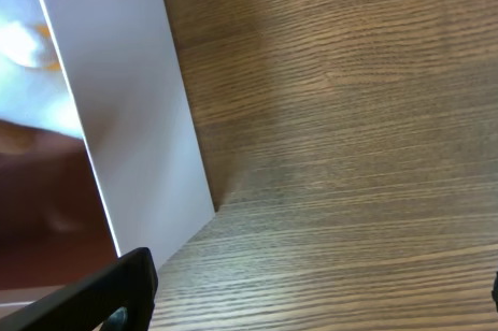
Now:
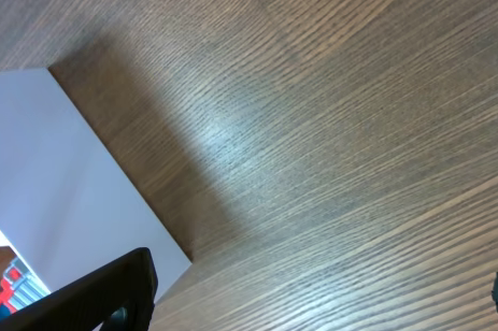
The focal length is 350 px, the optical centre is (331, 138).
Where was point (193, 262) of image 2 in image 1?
[216, 215]
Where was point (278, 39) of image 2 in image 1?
[439, 23]
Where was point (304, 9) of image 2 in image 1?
[481, 6]
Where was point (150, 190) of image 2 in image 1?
[205, 119]
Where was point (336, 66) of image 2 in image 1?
[483, 73]
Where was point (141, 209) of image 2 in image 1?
[189, 136]
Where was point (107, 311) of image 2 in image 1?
on the gripper
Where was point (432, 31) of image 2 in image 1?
out of view
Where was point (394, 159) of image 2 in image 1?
[493, 183]
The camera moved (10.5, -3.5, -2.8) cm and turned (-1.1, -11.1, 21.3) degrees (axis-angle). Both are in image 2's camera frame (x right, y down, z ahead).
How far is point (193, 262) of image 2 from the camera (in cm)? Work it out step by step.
Match in image 1: (216, 215)
Lens distortion: small
With the camera's turn undone = (216, 215) rotated by (1.1, 11.1, -21.3) degrees = (319, 228)
Disparity in x = 319 - 193 = 126 px
Pixels from centre = 319 - 331 = -12 px
Depth = (focal length * move right - pixels from centre * move ahead) / disparity = (350 * 10.5 - (-12) * (-2.8)) / 126 = (3675 - 33.6) / 126 = 3641.4 / 126 = 28.9 cm
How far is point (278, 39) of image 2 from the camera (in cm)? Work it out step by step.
Match in image 1: (439, 23)
Lens distortion: small
With the camera's turn undone = (439, 23) rotated by (1.1, 11.1, -21.3) degrees = (462, -40)
Disparity in x = 462 - 278 = 184 px
Pixels from centre = 462 - 331 = 131 px
Depth = (focal length * move right - pixels from centre * move ahead) / disparity = (350 * 10.5 - 131 * (-2.8)) / 184 = (3675 - (-366.8)) / 184 = 4041.8 / 184 = 22.0 cm
